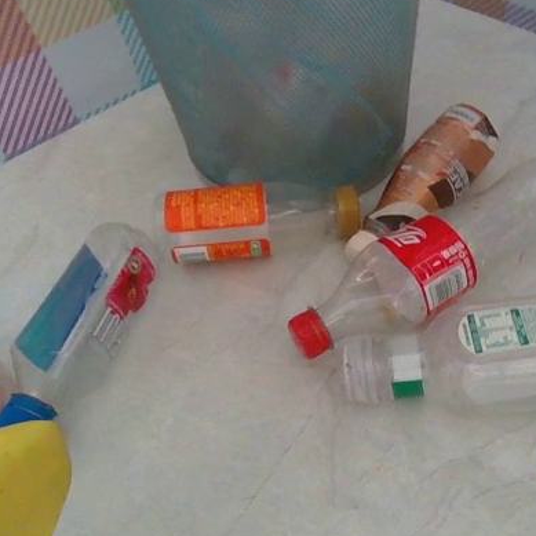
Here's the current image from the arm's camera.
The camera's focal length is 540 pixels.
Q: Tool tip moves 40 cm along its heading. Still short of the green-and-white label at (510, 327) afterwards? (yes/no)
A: No
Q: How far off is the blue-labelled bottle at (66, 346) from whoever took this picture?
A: Around 36 cm
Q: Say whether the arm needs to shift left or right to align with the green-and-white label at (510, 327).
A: Right
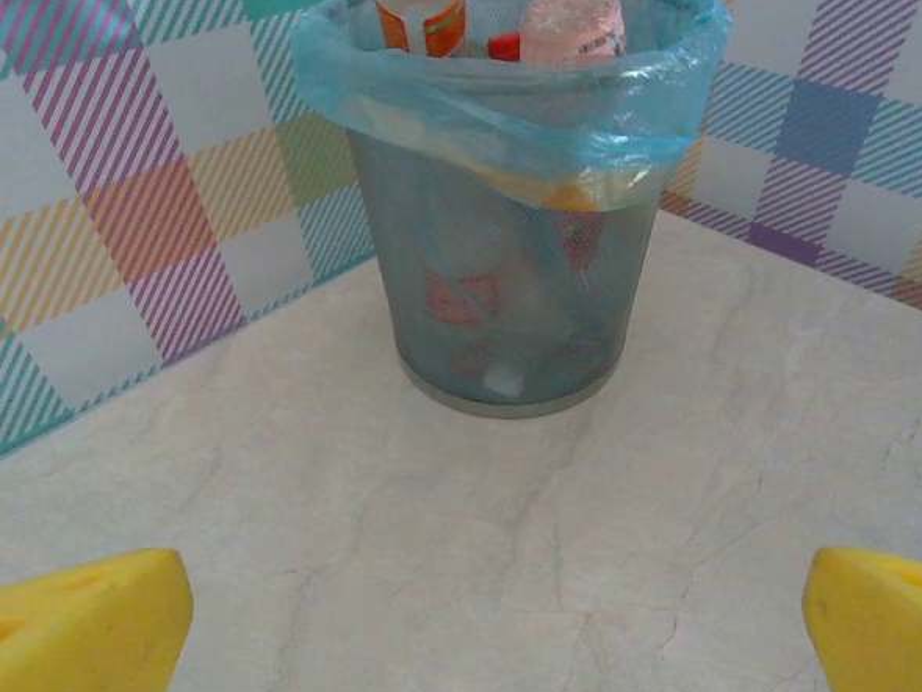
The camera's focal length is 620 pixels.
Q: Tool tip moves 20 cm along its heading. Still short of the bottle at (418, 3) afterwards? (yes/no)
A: Yes
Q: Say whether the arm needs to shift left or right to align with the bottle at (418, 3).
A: Left
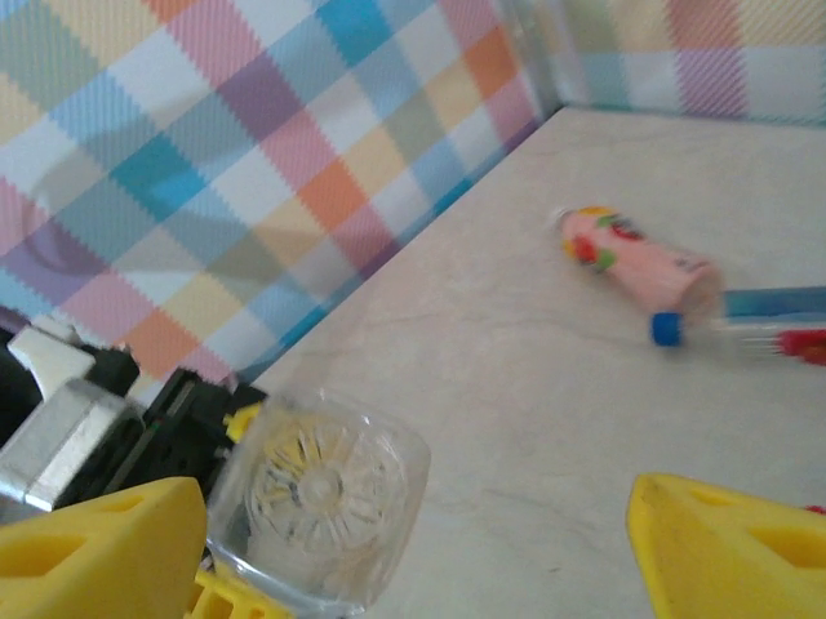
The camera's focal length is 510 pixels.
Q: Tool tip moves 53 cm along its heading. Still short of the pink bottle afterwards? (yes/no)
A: No
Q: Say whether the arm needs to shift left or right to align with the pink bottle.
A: Right
